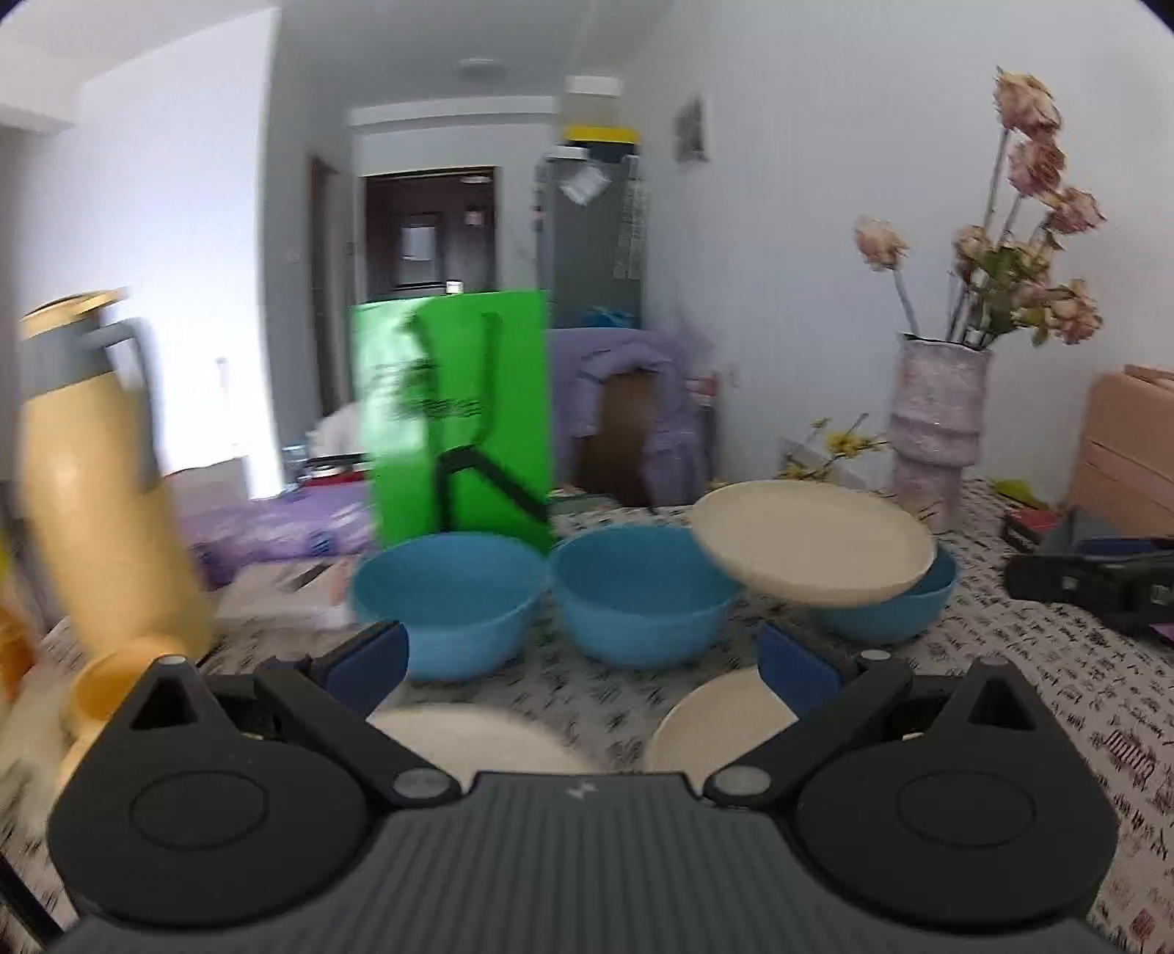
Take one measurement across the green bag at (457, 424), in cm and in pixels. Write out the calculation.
True size ~ 16.7 cm
Opposite edges: (362, 430), (548, 420)
Apparent size = sqrt((548 - 362)**2 + (430 - 420)**2) = 186 px
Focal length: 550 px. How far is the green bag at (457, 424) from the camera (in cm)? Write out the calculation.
Depth = focal length * true size / apparent size = 550 * 16.7 / 186 = 49.4 cm
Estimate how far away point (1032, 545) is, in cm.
48.9
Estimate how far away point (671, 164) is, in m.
2.222
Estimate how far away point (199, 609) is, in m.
0.369
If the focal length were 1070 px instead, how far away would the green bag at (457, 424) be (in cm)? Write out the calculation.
Depth = focal length * true size / apparent size = 1070 * 16.7 / 186 = 96.1 cm
